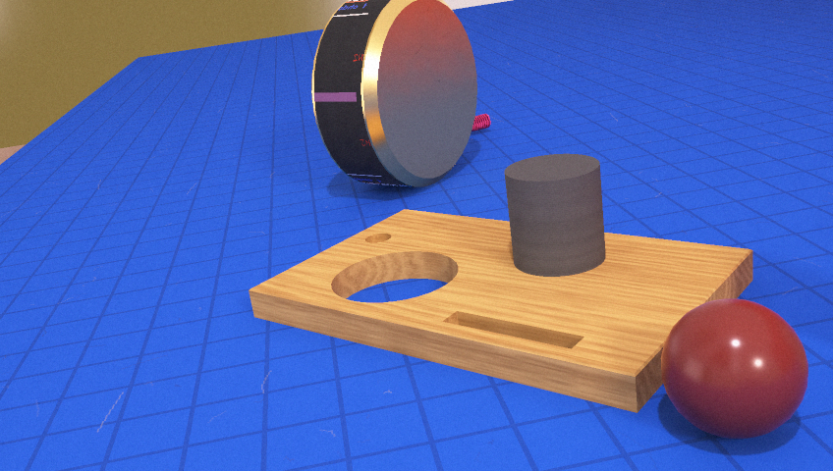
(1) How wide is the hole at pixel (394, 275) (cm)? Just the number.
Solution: 4.0
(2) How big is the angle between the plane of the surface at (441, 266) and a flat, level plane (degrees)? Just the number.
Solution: 90
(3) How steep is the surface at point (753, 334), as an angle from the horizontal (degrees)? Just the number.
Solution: 37
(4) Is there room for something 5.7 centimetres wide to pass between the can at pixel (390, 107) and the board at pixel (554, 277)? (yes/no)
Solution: no
